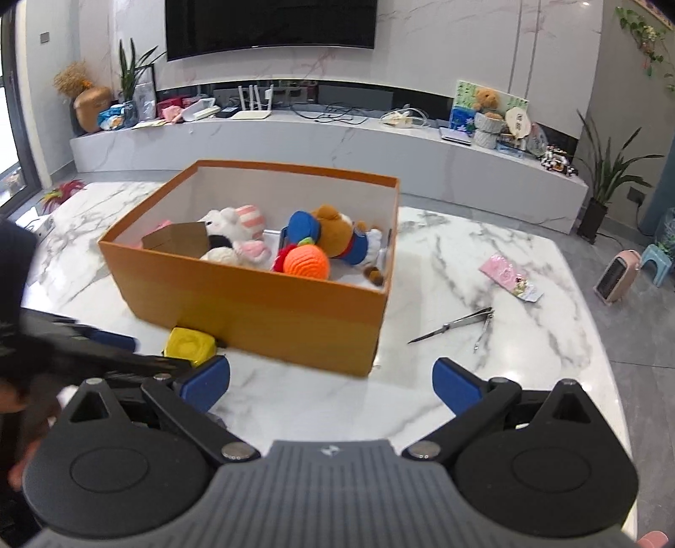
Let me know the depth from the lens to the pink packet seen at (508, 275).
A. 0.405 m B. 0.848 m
A
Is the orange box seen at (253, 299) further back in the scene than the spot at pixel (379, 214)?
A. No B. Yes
A
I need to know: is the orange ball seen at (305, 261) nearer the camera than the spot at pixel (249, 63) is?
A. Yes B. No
A
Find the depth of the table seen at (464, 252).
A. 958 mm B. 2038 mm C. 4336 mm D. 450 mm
D
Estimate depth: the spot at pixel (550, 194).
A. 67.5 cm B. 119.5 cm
B
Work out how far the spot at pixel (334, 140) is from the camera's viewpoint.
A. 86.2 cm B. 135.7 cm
B
